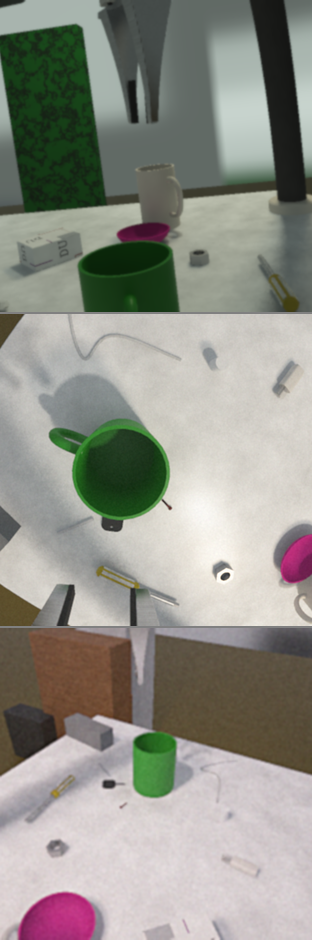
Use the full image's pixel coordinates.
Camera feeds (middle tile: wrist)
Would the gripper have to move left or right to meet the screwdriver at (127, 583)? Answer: right
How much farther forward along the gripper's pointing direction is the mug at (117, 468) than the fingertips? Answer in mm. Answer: approximately 209 millimetres
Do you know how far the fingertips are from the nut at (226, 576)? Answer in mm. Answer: approximately 308 millimetres
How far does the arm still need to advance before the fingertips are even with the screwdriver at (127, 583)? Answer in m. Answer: approximately 0.191 metres
